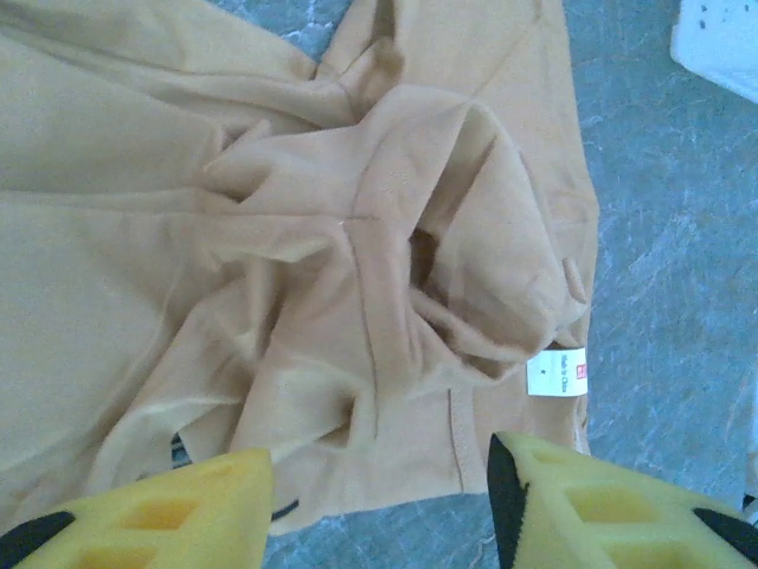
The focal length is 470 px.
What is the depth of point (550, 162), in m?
0.242
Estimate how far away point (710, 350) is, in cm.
39.3
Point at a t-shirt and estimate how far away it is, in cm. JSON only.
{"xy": [296, 237], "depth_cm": 12.0}
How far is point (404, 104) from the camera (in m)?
0.143
